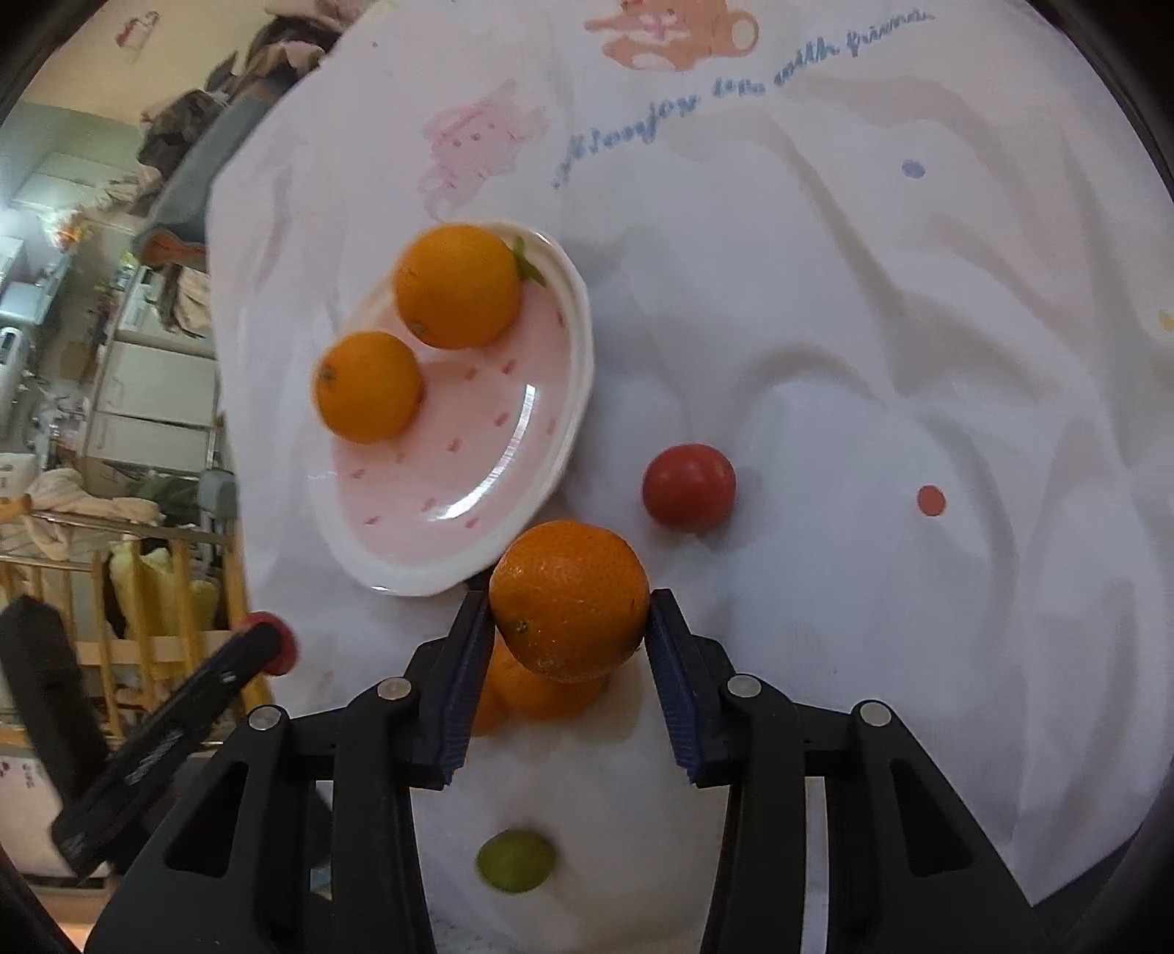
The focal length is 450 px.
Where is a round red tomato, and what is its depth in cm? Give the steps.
Position in the image: (689, 486)
Opposite edges: (642, 483), (736, 492)
Size in pixels = √((736 − 642)² + (492 − 483)²) = 94 px
Actual size ≈ 3.0 cm
Depth = focal length × actual size ÷ size in pixels = 450 × 3.0 ÷ 94 = 14.4 cm
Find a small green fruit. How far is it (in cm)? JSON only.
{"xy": [514, 861], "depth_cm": 13.8}
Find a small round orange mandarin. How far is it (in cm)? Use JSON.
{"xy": [569, 601], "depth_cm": 10.1}
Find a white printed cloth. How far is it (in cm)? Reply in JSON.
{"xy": [880, 352], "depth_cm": 11.9}
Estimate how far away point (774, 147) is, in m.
0.139
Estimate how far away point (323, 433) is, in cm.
25.5
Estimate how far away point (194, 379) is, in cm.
185.8
